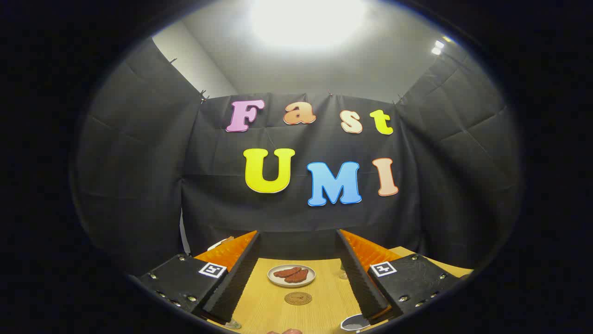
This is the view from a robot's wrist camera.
Pixel column 225, row 228 — depth in m? Return JSON.
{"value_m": 0.733}
Pixel column 287, row 241 — depth in m? Return JSON.
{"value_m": 0.753}
Pixel column 256, row 147 — depth in m? Return JSON.
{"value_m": 0.881}
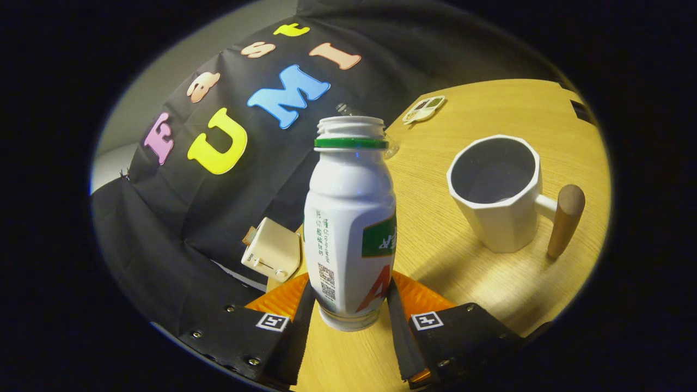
The white faceted cup at pixel column 493, row 191 — depth in m? Return JSON.
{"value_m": 0.166}
The white juice bottle at pixel column 348, row 228 — depth in m? Return JSON.
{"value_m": 0.083}
Pixel column 496, row 236 — depth in m? Return JSON.
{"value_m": 0.122}
